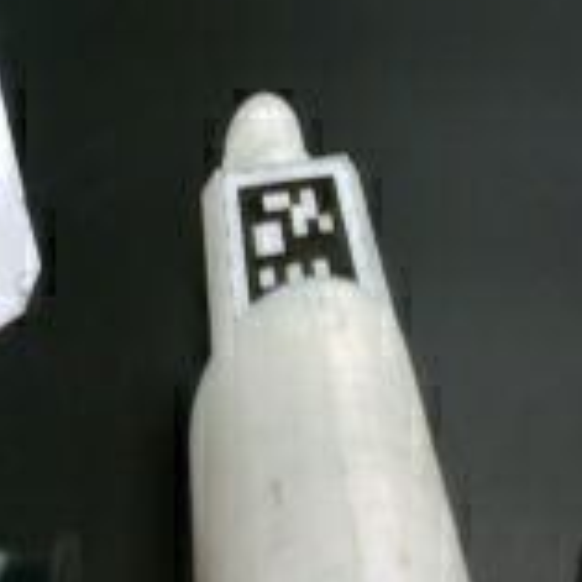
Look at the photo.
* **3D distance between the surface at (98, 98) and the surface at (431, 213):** 9.7 cm
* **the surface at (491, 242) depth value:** 15.9 cm
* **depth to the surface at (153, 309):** 14.4 cm
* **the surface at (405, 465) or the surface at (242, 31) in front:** the surface at (405, 465)
